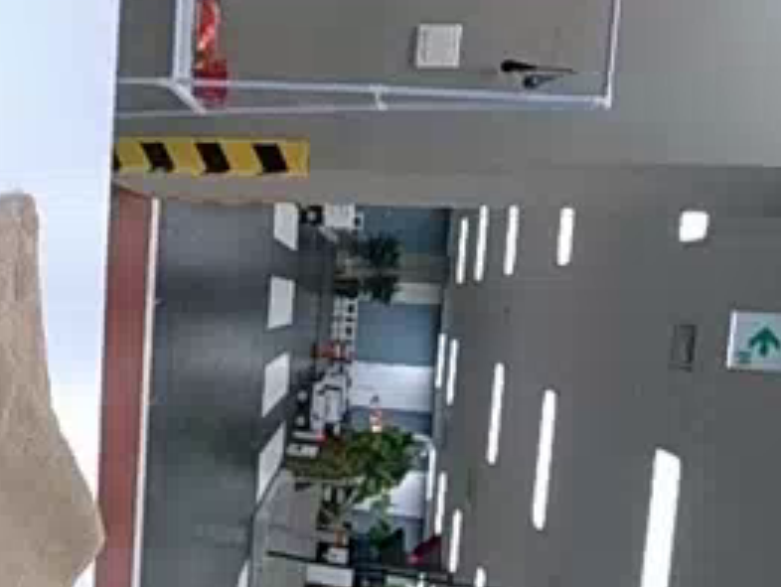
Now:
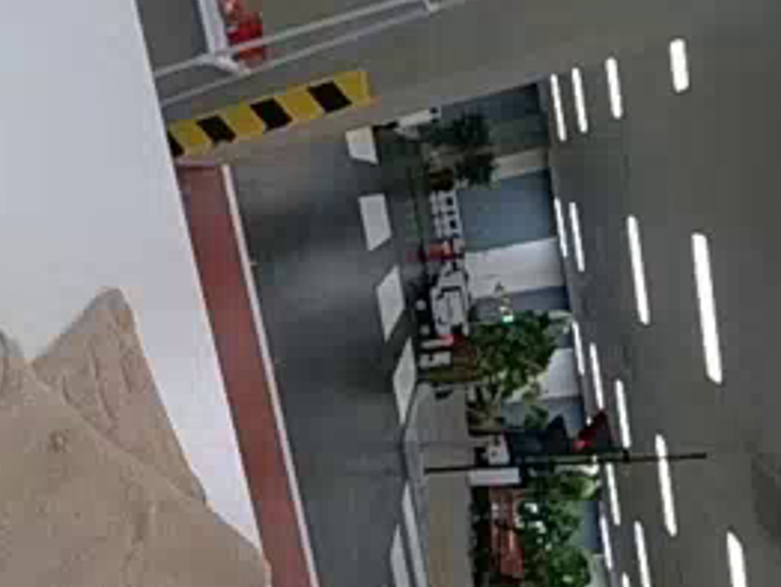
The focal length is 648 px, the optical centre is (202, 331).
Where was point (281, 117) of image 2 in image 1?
[222, 164]
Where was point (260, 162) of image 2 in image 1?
[190, 210]
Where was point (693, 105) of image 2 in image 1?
[569, 280]
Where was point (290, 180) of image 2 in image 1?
[213, 238]
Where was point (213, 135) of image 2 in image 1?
[153, 160]
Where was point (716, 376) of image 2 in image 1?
[539, 523]
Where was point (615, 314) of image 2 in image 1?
[468, 450]
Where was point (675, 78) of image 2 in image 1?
[559, 251]
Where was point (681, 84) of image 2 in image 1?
[563, 259]
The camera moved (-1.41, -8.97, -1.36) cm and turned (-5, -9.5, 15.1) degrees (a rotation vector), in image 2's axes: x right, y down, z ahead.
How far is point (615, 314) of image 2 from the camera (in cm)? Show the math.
Match in image 1: (468, 450)
Lens distortion: small
Without the rotation = (468, 450) rotated by (5, 9.5, -15.1) degrees = (617, 307)
Shift in y = 307 − 314 = -7 px, too small to triangulate
Depth ≈ 783.7 cm
